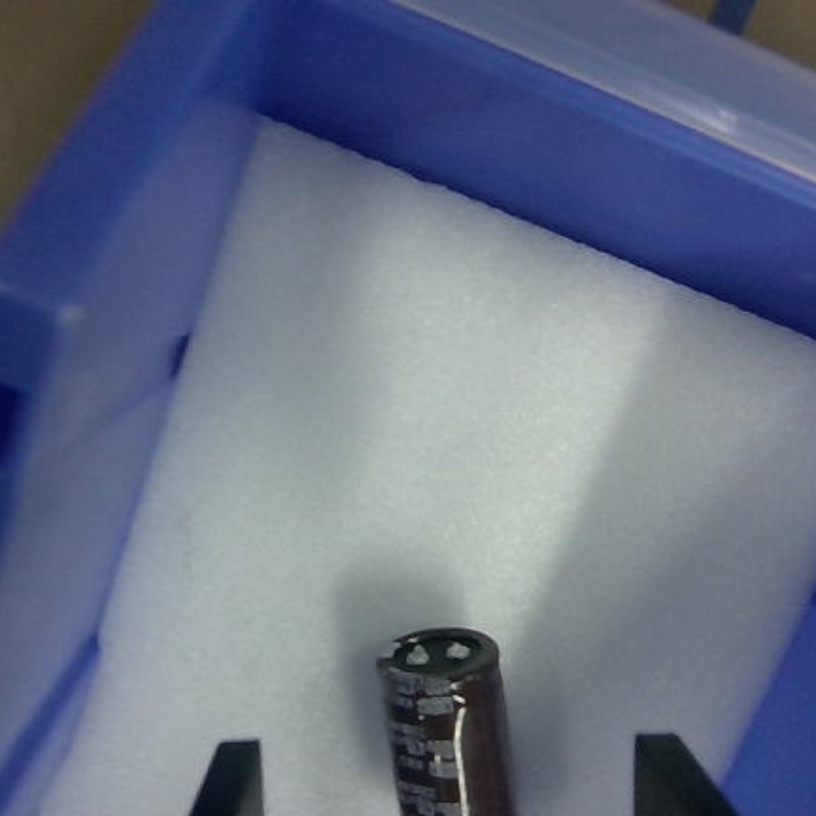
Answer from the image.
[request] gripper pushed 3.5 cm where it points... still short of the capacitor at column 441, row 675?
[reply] Yes
